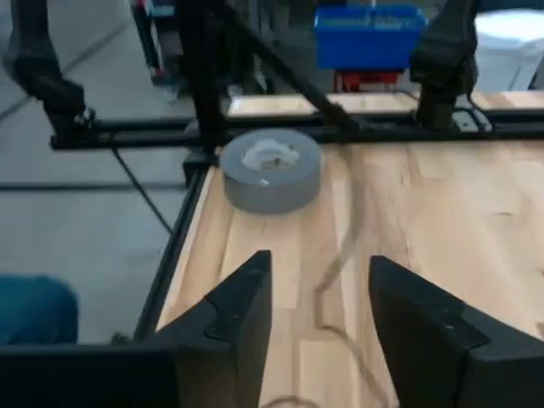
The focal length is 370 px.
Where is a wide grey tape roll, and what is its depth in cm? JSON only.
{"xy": [270, 160], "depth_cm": 53.5}
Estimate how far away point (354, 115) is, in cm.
63.2
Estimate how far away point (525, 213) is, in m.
0.455
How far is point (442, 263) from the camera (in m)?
0.402
